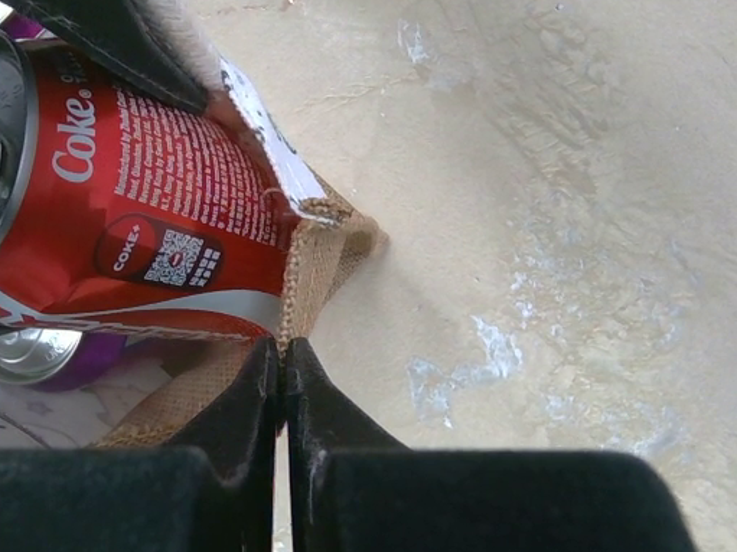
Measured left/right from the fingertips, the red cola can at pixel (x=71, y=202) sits 0.041 m to the left.
